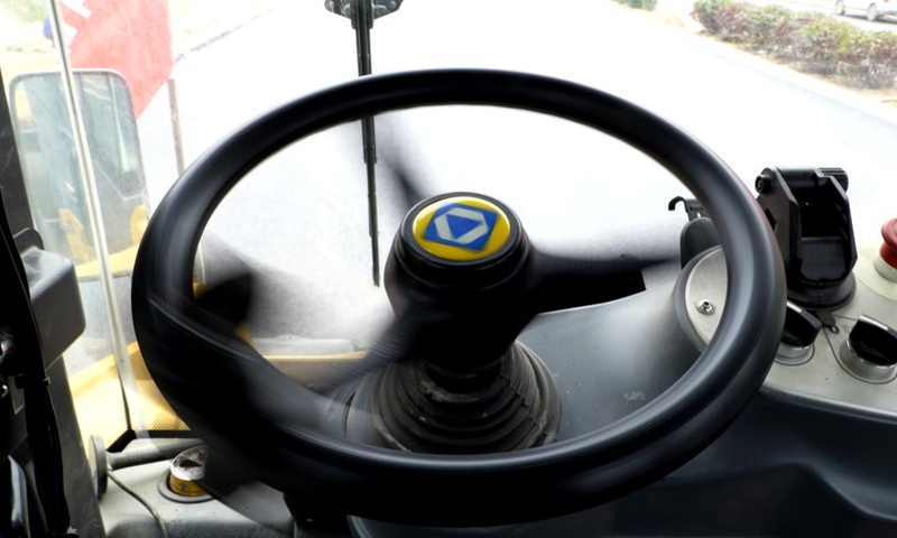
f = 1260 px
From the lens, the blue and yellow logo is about 84 centimeters away.
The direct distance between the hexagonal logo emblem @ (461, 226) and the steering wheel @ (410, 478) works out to 22 centimeters.
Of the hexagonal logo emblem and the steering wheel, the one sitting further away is the hexagonal logo emblem.
